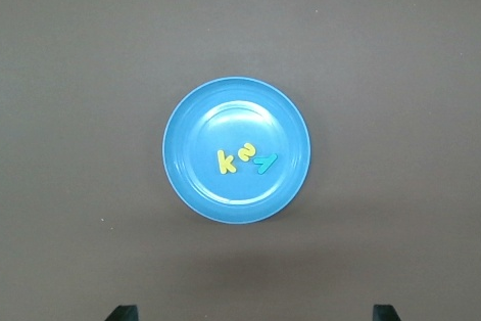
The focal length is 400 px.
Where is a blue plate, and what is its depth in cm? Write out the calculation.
Location: (236, 143)
Endpoints: (163, 150), (309, 150)
Apparent span = 309 - 163 = 146 px
Physical span: about 19.5 cm
Distance from the camera = focal length * physical span / apparent span = 400 * 19.5 / 146 = 53.4 cm
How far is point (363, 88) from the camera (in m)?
0.56
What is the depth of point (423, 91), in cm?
56.0
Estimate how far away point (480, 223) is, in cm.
58.2
